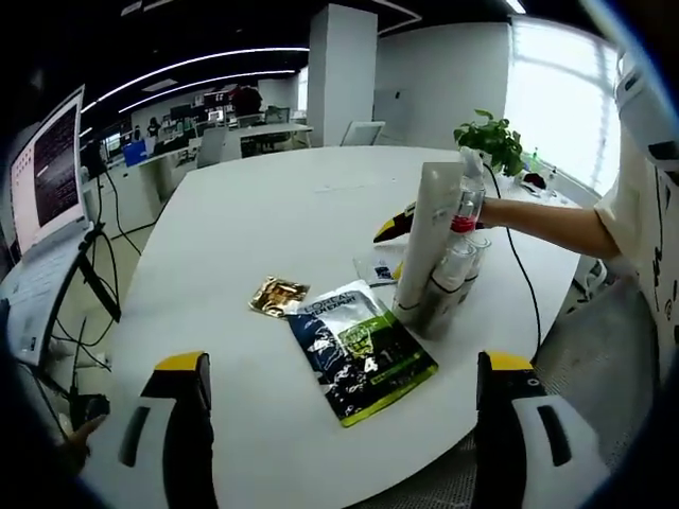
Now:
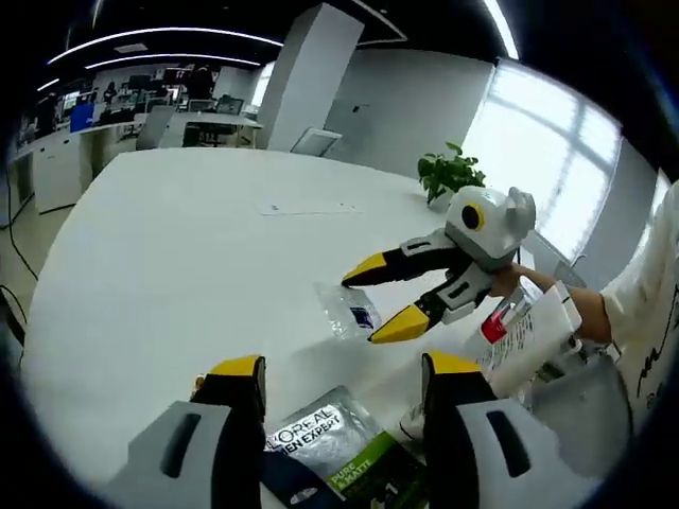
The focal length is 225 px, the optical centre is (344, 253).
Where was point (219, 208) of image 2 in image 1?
[283, 192]
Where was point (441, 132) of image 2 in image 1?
[476, 100]
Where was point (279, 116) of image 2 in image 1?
[326, 115]
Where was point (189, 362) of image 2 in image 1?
[263, 271]
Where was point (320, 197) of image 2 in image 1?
[365, 175]
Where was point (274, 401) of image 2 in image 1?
[314, 287]
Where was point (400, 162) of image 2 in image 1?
[451, 138]
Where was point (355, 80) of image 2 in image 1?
[388, 67]
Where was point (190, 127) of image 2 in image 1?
[245, 142]
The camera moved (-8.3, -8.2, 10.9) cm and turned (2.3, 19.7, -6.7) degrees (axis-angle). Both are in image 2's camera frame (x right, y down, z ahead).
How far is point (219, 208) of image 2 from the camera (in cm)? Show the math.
In image 1: (283, 192)
Lens distortion: too large to triangulate
Depth ≈ 37.6 cm
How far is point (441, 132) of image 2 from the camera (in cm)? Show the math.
In image 1: (476, 100)
Lens distortion: too large to triangulate
Depth ≈ 218.0 cm
